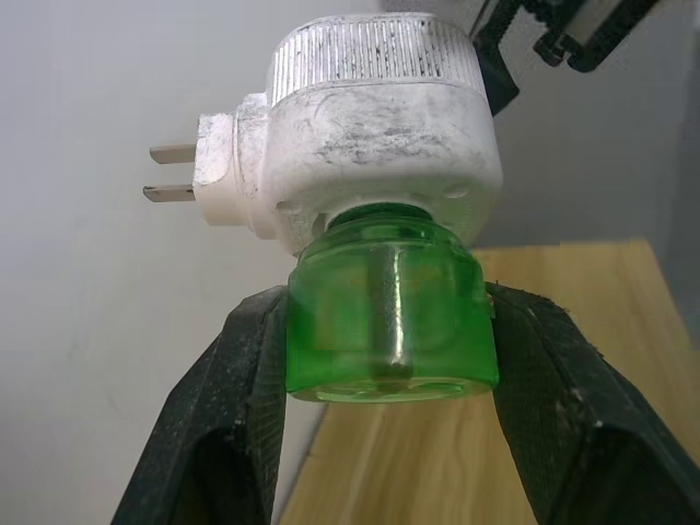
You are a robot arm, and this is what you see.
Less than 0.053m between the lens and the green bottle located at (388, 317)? No
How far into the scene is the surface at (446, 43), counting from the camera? I'd estimate 0.092m.
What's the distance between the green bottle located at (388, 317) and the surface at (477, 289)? Around 0.020m, point to point.
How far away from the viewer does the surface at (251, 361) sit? Approximately 0.068m.
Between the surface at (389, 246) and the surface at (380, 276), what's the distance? My estimate is 0.006m.
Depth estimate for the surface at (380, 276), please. About 0.080m.
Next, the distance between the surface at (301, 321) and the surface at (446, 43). Best guess: 0.066m.
